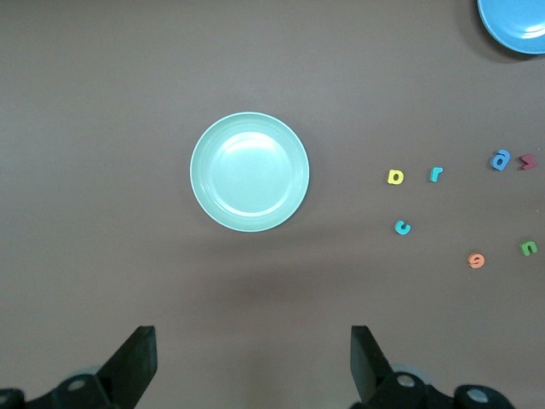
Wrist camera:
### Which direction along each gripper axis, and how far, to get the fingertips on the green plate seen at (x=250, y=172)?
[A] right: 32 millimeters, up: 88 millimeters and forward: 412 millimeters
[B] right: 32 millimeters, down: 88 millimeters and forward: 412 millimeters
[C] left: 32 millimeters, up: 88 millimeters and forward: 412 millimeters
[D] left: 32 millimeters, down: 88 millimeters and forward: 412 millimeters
C

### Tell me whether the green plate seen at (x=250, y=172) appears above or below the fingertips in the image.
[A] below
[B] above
B

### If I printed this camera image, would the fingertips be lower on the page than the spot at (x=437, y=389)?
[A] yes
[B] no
B

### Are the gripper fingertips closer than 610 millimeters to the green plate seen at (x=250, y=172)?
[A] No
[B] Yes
B

